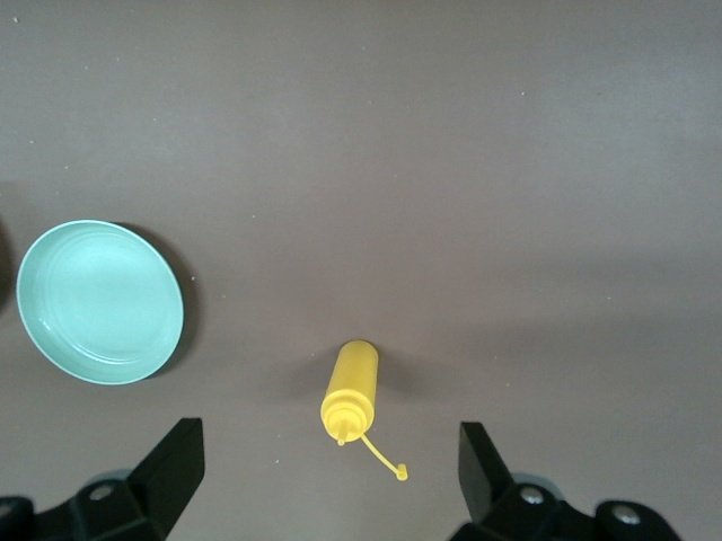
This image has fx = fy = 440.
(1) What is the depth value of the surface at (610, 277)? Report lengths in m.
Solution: 0.484 metres
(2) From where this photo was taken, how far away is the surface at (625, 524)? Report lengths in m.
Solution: 0.092 metres
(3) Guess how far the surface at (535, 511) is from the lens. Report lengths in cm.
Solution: 9.8 centimetres
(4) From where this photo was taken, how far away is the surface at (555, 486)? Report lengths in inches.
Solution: 21.3 inches
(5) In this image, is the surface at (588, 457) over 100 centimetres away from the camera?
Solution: No
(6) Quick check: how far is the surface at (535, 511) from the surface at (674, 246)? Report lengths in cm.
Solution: 48.7 centimetres
